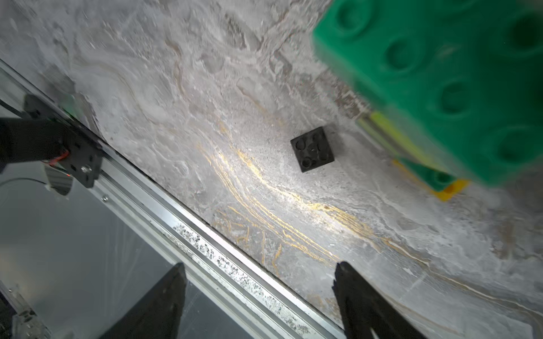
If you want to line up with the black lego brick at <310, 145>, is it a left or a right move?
right
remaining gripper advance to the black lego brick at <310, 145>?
0.106 m
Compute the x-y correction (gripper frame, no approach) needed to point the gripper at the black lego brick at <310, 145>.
right: 0.042 m; up: 0.024 m
